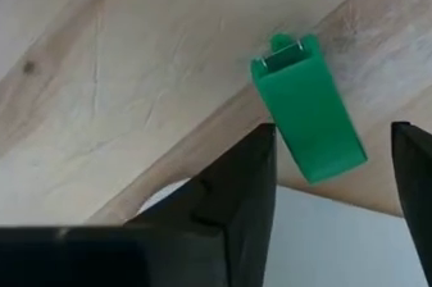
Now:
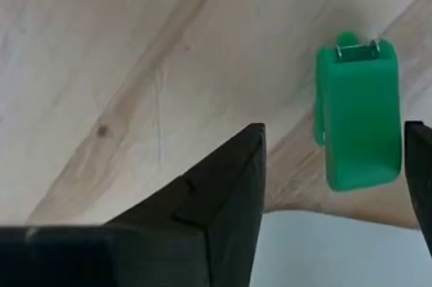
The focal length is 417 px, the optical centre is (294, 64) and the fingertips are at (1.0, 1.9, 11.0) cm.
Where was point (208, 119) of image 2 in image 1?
[152, 67]
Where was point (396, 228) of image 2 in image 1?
[349, 206]
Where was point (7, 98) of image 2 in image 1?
out of view
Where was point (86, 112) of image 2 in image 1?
[11, 44]
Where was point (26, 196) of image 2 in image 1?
out of view
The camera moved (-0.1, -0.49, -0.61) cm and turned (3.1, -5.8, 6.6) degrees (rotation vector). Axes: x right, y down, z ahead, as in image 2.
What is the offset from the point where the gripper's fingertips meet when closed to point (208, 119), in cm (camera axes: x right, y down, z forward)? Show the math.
Same point in image 1: (152, 67)
Lens distortion: small
Corrected for the turn = (152, 67) rotated by (-3.1, 5.8, -6.6) degrees = (200, 103)
Shift in y = 103 - 119 = -16 px
Pixels from centre = 103 - 64 = 39 px
Depth = (focal length * move down - pixels from centre * move ahead) / shift = (417 * (-0.49) - 39 * (-0.61)) / (-16) = (-204.33 - (-23.79)) / (-16) = -180.54 / (-16) = 11.3 cm
Right of the camera = (x - centre x) * depth / focal length = (208 - 294) * 11.3 / 417 = -2.3 cm
Down from the camera = (y - centre y) * depth / focal length = (119 - 64) * 11.3 / 417 = 1.5 cm
Offset = (right, down, depth) - fingertips = (-2.3, 1.5, 11.3) - (1.0, 1.9, 11.0) = (-3.3, -0.4, 0.3) cm
Between the fingers? maybe
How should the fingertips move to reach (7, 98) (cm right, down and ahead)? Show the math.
Same point in image 1: out of view, so can't triangulate
Estimated depth ~ 9.9 cm
Right of the camera = (x - centre x) * depth / focal length = (7 - 294) * 9.9 / 417 = -6.8 cm
Down from the camera = (y - centre y) * depth / focal length = (98 - 64) * 9.9 / 417 = 0.8 cm
Offset = (right, down, depth) - fingertips = (-6.8, 0.8, 9.9) - (1.0, 1.9, 11.0) = (-7.8, -1.1, -1.1) cm
Between the fingers? no
